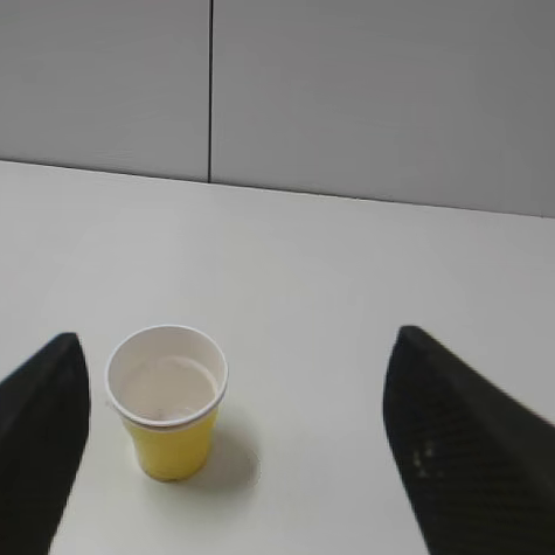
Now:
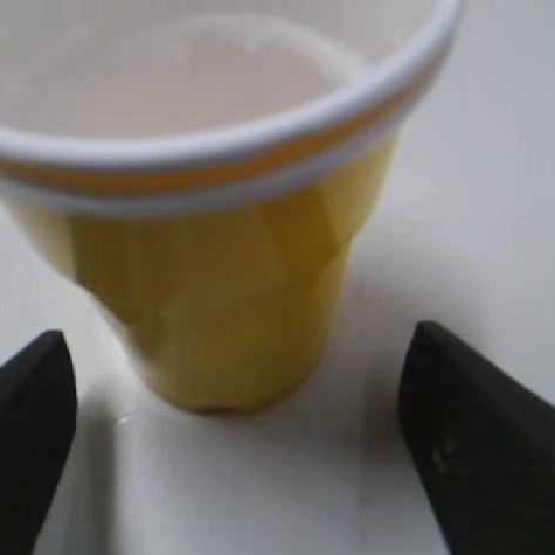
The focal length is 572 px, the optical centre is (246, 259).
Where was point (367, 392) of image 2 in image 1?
[221, 475]
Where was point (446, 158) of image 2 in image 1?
[255, 387]
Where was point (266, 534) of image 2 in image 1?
[190, 518]
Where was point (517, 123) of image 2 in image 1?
[280, 372]
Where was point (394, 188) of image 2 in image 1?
[235, 400]
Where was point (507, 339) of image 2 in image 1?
[266, 455]
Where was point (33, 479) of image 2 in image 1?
on the gripper
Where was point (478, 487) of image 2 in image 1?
on the gripper
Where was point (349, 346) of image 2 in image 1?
[217, 460]
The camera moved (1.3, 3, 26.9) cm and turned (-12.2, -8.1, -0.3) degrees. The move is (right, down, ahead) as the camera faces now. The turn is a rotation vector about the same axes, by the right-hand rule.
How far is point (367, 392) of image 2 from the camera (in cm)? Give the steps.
In image 1: (221, 475)
Lens distortion: small
Without the rotation = (221, 475) rotated by (12.2, 8.1, 0.3) degrees = (301, 345)
Shift in x = 301 - 367 = -66 px
Pixels from centre = 301 - 246 = 55 px
Depth = (focal length * move right - pixels from centre * move ahead) / shift = (572 * 1.3 - 55 * 26.9) / (-66) = (743.6 - 1479.5) / (-66) = -735.9 / (-66) = 11.2 cm
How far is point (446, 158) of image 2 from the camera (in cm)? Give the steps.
In image 1: (255, 387)
Lens distortion: small
Without the rotation = (255, 387) rotated by (12.2, 8.1, 0.3) degrees = (335, 264)
Shift in x = 335 - 446 = -111 px
Pixels from centre = 335 - 246 = 89 px
Depth = (focal length * move right - pixels from centre * move ahead) / shift = (572 * 1.3 - 89 * 26.9) / (-111) = (743.6 - 2394.1) / (-111) = -1650.5 / (-111) = 14.9 cm
